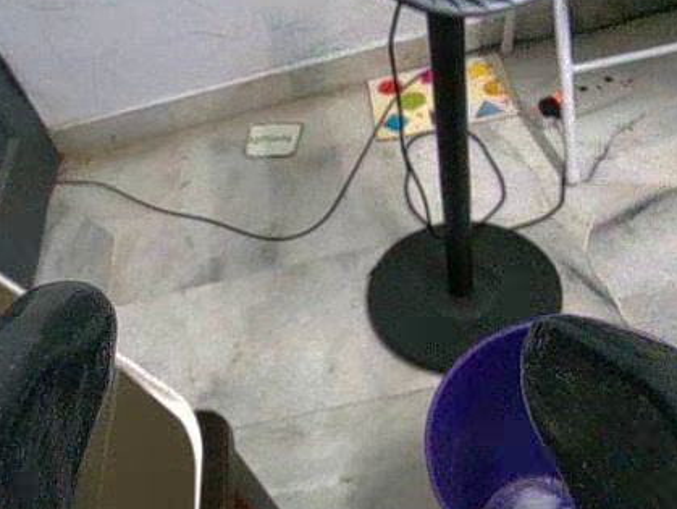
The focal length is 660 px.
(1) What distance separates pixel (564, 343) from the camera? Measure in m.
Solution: 0.096 metres
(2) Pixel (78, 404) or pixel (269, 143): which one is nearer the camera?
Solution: Pixel (78, 404)
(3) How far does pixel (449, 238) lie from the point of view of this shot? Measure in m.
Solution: 0.917 metres
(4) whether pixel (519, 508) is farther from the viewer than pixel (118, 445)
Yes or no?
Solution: Yes
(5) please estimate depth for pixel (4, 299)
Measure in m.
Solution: 0.280 metres
